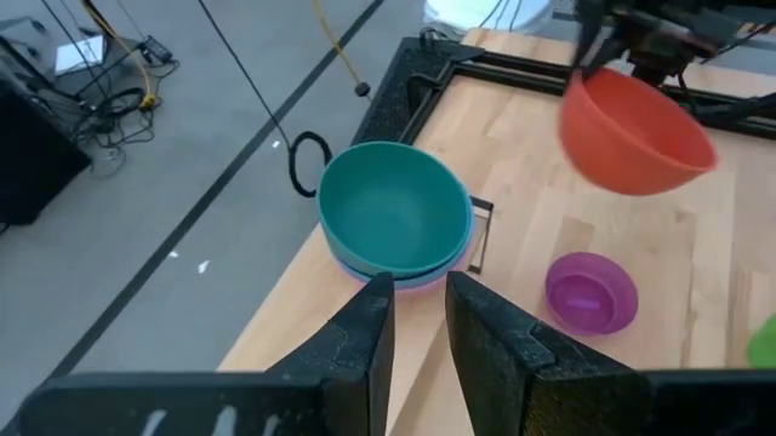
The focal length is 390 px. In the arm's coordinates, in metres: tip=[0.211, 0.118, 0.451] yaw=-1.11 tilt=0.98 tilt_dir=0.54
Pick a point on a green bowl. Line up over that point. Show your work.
Green bowl: at (392, 195)
Where the gripper would land: below the image
Error right in the image ≈ -0.036 m
Error up in the image ≈ 0.222 m
Image right, in the arm's axes = (cos(yaw), sin(yaw)) = (cos(-1.11), sin(-1.11)) = (0.445, -0.896)
Image up, in the arm's axes = (-sin(yaw), cos(yaw)) = (0.896, 0.445)
Move = error right × image right + error up × image up = -0.036 × (0.445, -0.896) + 0.222 × (0.896, 0.445) = (0.183, 0.131) m
Target = tip + move = (0.211, 0.118) + (0.183, 0.131) = (0.394, 0.249) m
Distance to move = √(0.183² + 0.131²) = 0.225 m
Lined up already (within 0.02 m)? 0.225 ≥ 0.02, so no
